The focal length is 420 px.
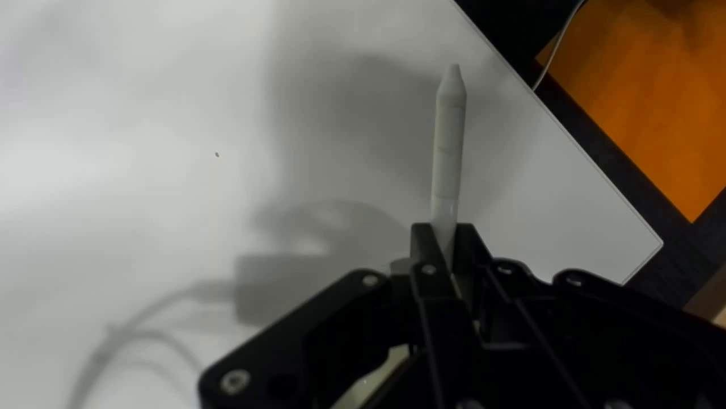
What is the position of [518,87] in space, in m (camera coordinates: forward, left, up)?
(0.293, -0.107, 0.083)

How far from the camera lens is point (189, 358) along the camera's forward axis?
285mm

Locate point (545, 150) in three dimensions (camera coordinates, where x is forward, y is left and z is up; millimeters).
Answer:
(298, -129, 40)

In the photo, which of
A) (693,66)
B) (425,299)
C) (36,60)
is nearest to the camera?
(425,299)

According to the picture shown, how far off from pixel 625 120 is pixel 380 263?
1018 mm

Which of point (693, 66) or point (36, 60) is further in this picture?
point (693, 66)

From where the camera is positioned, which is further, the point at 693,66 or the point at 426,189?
the point at 693,66

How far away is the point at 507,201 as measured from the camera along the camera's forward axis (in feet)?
0.980

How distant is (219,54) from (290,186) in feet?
0.319

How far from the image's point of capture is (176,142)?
27.4 cm

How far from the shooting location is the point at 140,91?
0.269 metres

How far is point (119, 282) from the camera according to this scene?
27.7cm

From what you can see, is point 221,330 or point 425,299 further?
point 221,330

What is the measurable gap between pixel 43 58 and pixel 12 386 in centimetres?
21.5

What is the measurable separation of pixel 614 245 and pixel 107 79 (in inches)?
14.49

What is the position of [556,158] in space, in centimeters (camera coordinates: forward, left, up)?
(29.9, -13.7, 3.5)

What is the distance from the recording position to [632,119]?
104.3 cm

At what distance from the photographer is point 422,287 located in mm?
118

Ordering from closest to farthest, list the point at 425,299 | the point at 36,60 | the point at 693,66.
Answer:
the point at 425,299 → the point at 36,60 → the point at 693,66

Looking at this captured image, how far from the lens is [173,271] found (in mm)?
280

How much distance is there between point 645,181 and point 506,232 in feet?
3.219

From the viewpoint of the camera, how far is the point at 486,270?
128 mm

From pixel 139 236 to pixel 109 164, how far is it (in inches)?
1.98
